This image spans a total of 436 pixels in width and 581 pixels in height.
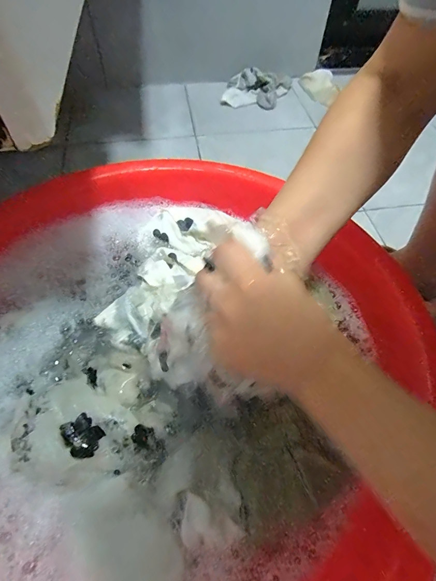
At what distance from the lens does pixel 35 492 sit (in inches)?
10.11

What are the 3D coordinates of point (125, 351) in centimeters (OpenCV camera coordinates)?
(-9.8, 6.4, 34.1)

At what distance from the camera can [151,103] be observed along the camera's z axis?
86.1 centimetres

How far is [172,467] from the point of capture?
28.3cm

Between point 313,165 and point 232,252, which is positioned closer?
point 232,252

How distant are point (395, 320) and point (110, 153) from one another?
66.2 centimetres

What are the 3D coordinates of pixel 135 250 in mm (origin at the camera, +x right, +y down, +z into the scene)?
(-106, -51, 415)

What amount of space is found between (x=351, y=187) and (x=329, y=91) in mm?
723

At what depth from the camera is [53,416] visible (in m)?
0.28

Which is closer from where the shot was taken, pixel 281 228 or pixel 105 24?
pixel 281 228

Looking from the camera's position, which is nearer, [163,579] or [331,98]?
[163,579]

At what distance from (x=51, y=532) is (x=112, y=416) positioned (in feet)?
0.29

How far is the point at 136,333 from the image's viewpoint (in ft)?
1.15

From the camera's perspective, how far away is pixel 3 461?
26.8 cm

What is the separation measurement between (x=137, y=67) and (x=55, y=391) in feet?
2.62

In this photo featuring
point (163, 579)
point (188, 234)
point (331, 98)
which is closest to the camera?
point (163, 579)

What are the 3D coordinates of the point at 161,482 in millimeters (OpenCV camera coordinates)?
(-48, 165, 276)

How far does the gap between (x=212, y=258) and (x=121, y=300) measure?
16.1 centimetres

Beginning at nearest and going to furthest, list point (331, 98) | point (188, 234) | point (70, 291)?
1. point (70, 291)
2. point (188, 234)
3. point (331, 98)

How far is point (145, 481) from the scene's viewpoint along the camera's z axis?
0.27 m

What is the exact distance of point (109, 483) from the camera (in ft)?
0.88

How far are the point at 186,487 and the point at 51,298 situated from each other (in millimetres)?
242

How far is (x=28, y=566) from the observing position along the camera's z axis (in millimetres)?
234
